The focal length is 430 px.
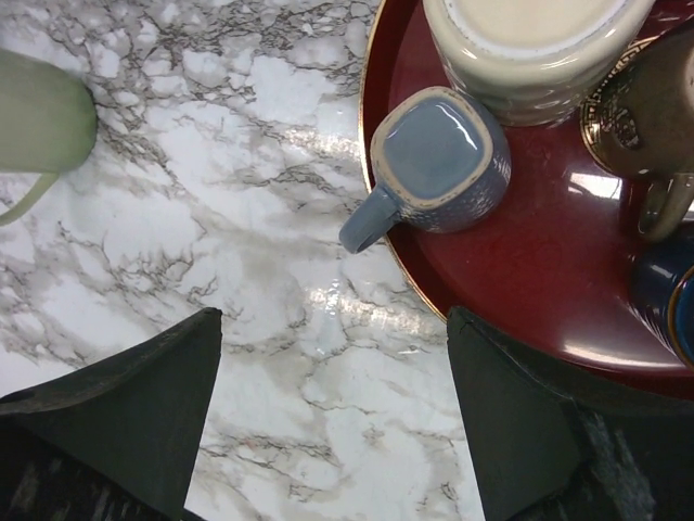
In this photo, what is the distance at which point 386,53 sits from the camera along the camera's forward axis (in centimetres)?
24.1

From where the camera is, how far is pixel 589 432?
61 mm

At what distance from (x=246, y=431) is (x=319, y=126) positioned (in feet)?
0.78

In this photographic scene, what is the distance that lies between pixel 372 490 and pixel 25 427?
11.37 inches

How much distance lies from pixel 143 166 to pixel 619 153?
1.048 feet

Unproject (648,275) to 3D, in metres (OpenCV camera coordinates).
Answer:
(0.141, 0.006, 0.199)

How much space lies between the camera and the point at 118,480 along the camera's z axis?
0.275 ft

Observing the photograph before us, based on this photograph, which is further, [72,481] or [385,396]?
[385,396]

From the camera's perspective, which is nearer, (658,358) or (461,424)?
(658,358)

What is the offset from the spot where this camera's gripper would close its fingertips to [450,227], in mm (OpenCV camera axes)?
(55, -37, 58)

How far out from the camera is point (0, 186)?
39.4 cm

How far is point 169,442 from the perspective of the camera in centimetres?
10.7

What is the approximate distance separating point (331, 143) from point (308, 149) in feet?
0.06

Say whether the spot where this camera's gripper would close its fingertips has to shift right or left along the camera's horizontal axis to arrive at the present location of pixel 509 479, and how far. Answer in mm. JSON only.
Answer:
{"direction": "right", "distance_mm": 41}

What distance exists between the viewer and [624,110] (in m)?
0.17

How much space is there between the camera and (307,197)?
0.29 metres

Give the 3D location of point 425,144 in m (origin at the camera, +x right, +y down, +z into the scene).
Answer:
(0.029, -0.045, 0.164)

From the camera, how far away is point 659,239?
19.3 cm

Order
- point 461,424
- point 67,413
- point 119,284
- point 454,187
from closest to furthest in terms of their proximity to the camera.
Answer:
1. point 67,413
2. point 454,187
3. point 461,424
4. point 119,284

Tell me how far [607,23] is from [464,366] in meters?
0.13

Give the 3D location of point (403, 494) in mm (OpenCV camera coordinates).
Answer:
(38, 162, 297)

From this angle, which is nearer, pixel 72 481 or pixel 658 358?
pixel 72 481

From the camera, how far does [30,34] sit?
352 mm

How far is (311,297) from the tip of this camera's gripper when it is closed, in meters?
0.15

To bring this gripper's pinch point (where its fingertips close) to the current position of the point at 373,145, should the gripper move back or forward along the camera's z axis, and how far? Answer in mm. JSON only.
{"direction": "forward", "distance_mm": 23}

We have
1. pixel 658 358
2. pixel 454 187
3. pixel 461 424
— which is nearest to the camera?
pixel 454 187

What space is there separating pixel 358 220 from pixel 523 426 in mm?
132
